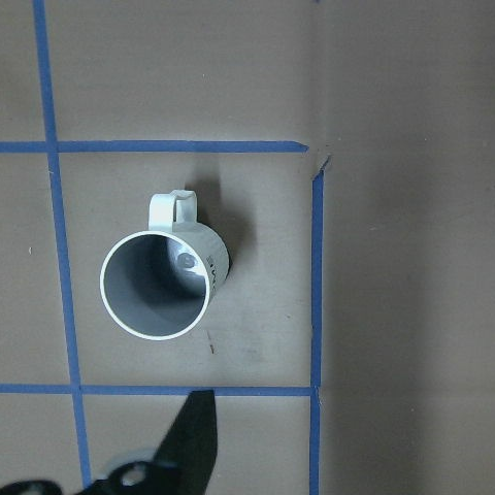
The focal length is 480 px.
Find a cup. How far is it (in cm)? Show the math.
Pixel: (163, 273)
Endpoints: (122, 327), (203, 224)
Size in the image = √((203 - 122)² + (327 - 224)²) = 131 px
Actual size ≈ 11.2 cm
Depth = focal length × actual size / size in the image = 480 × 11.2 / 131 = 41.0 cm
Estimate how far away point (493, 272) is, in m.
0.449
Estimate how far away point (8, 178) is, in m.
0.436
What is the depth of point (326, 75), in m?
0.417
